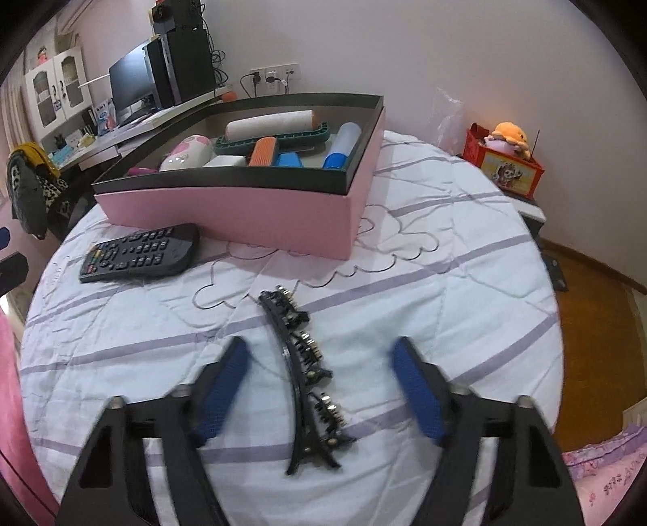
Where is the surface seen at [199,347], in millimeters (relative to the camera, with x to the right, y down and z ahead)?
(-63, 37, 117)

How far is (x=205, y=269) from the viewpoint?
0.15 meters

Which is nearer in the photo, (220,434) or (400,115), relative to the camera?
(220,434)

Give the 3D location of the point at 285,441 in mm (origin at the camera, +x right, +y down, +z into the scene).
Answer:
(-14, 68, 87)

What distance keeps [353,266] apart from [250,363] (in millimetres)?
79

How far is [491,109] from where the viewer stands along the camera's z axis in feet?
2.16

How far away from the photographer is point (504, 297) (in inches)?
4.78

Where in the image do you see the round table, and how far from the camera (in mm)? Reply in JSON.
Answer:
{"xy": [465, 259], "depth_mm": 142}

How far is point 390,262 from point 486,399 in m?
0.10

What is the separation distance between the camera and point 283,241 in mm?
153

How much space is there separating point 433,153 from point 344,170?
0.652ft

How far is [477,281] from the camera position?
0.427ft

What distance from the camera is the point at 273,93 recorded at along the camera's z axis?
91.8 cm

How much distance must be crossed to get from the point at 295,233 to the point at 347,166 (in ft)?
0.17

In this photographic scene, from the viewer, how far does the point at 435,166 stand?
0.724 feet

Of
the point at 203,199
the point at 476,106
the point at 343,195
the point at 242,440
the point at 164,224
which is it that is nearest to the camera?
the point at 242,440

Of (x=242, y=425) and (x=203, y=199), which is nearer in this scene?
(x=242, y=425)

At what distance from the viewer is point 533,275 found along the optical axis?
5.08 inches
